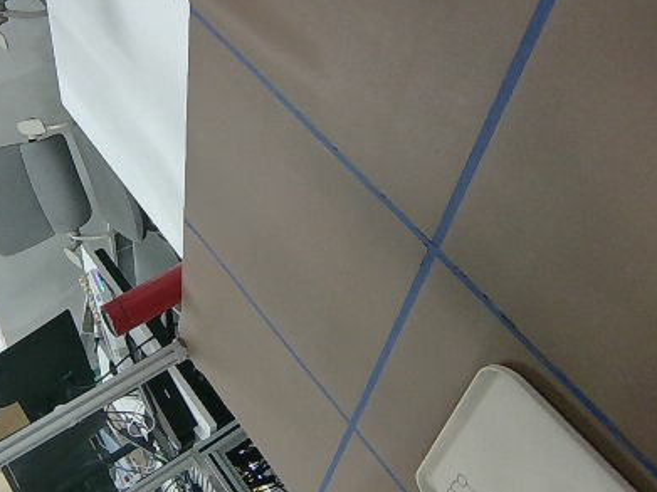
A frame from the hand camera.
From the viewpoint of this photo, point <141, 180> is 62in away.
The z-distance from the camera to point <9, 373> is 81in.
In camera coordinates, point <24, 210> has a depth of 118in.
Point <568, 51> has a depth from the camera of 20in.
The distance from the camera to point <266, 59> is 31in.
